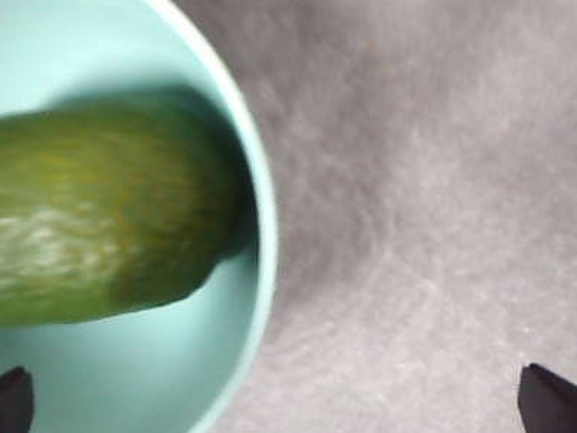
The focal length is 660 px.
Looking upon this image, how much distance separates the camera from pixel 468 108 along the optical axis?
0.169 m

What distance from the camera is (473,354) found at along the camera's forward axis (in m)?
0.179

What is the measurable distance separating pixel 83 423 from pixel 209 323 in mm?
40

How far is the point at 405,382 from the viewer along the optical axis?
183 mm

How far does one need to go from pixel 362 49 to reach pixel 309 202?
0.136ft

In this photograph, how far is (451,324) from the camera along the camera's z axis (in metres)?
0.179

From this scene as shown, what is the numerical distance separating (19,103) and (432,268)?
4.61 inches

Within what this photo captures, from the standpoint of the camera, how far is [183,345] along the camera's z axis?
0.178 meters

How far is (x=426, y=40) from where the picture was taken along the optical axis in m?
0.168

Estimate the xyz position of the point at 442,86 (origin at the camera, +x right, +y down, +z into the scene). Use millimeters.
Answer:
(39, -33, 169)

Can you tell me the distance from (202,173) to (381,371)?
0.078m

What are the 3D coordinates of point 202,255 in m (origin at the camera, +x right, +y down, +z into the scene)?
(-0.020, 0.009, 0.151)

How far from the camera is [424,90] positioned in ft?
0.556

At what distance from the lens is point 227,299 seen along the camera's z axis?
17.2cm

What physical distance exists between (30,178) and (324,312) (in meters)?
0.086

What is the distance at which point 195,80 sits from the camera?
170 millimetres

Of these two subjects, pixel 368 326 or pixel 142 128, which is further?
pixel 368 326

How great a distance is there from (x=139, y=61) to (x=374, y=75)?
0.198 ft

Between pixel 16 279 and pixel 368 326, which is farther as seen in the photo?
pixel 368 326

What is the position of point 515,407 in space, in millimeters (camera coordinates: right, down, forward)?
(61, 52, 180)

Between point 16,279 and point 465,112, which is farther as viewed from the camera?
point 465,112
